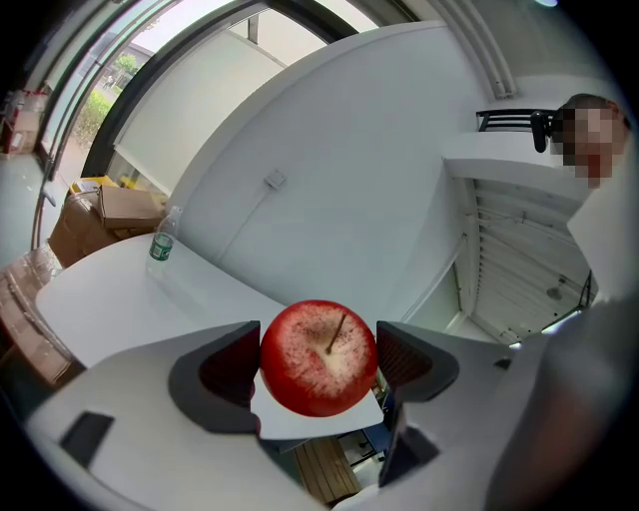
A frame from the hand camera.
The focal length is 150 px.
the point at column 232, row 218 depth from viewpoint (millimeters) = 638
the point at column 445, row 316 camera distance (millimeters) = 2974
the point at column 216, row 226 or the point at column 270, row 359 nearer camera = point at column 270, row 359
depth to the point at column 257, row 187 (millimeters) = 629
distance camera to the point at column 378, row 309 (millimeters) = 1313
